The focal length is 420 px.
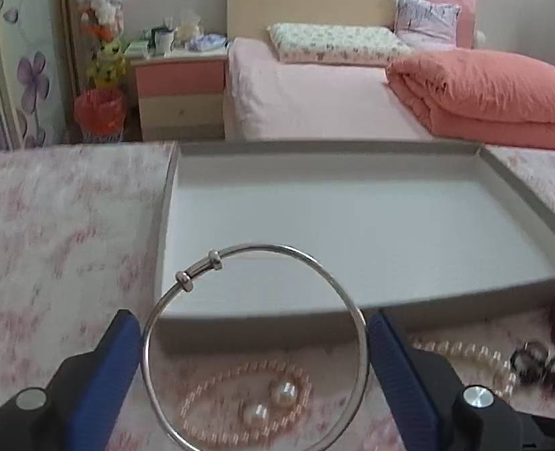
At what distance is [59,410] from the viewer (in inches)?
2.74

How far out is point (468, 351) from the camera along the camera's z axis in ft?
0.771

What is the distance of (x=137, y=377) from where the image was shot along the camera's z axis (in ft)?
0.711

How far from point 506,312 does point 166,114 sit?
1999 mm

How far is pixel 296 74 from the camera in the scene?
1.666 meters

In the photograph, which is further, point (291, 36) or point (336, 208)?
point (291, 36)

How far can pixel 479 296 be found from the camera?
239mm

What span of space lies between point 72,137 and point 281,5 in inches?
53.80

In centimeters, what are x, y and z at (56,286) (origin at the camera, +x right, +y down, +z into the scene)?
(-15.9, 4.5, 26.7)

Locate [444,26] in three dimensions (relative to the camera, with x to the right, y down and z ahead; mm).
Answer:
(980, -1136, 2059)

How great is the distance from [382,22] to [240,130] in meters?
1.327

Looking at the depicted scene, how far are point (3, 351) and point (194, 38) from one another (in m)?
2.076

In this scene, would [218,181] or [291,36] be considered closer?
[218,181]

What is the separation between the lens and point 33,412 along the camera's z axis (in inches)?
2.56

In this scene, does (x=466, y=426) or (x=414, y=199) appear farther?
(x=414, y=199)

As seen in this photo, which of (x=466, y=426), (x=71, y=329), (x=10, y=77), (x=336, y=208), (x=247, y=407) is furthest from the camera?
(x=10, y=77)

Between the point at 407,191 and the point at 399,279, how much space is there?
12.8 centimetres

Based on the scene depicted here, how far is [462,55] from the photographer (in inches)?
51.73

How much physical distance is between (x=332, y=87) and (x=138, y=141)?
1132 mm

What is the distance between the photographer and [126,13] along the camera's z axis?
77.31 inches

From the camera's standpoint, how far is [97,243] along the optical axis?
1.013ft

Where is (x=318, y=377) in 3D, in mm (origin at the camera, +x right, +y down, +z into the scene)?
(25, 87, 228)

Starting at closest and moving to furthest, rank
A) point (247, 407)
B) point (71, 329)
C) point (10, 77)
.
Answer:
point (247, 407) → point (71, 329) → point (10, 77)
